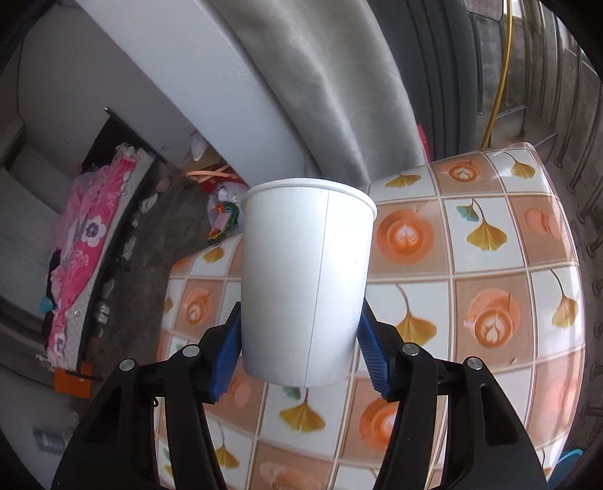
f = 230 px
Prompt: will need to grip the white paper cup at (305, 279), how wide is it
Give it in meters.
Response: 0.055 m.

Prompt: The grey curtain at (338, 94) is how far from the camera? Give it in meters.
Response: 0.430 m.

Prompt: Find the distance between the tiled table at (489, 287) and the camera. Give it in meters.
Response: 0.170 m.

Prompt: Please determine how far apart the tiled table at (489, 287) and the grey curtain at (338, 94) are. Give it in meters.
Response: 0.474 m.

